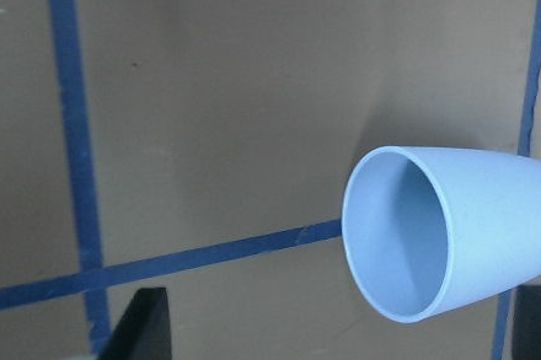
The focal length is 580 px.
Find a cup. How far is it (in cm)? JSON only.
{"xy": [427, 253], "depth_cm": 28.9}
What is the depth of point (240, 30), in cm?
24.6
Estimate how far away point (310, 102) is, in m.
0.27
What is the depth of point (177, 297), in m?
0.27
